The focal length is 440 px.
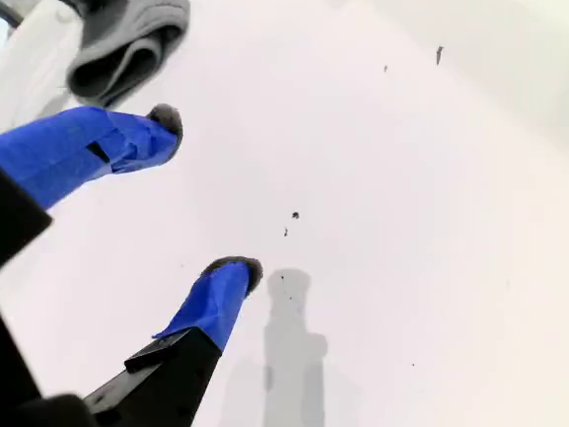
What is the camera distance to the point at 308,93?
0.727 ft

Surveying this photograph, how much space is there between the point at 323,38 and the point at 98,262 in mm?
179

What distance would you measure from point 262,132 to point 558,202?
0.14 metres

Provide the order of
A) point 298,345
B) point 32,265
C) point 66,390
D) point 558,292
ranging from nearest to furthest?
point 558,292 → point 298,345 → point 66,390 → point 32,265

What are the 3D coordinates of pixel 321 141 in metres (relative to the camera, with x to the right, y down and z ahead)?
(0.017, -0.033, 0.204)

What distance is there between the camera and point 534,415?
122mm

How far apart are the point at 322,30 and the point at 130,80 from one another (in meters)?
0.15

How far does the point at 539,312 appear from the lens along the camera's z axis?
0.430 feet

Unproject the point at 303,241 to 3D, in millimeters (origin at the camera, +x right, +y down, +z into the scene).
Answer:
(8, 12, 189)

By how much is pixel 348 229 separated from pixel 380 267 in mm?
22

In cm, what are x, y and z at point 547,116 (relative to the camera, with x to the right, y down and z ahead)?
(8.6, -3.2, 14.8)

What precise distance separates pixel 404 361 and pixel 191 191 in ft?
0.47

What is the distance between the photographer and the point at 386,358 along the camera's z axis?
0.492 ft

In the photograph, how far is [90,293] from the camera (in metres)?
0.26

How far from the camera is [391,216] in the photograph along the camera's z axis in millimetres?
170

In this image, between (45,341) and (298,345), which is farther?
(45,341)

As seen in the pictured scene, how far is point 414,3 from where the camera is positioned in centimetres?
19.7

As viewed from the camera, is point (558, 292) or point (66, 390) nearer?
point (558, 292)

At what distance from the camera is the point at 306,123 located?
21.4cm

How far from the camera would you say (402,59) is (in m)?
0.19

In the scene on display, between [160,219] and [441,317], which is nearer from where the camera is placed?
[441,317]

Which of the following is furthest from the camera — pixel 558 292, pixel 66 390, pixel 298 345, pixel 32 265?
pixel 32 265

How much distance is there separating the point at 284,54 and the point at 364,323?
15.3cm
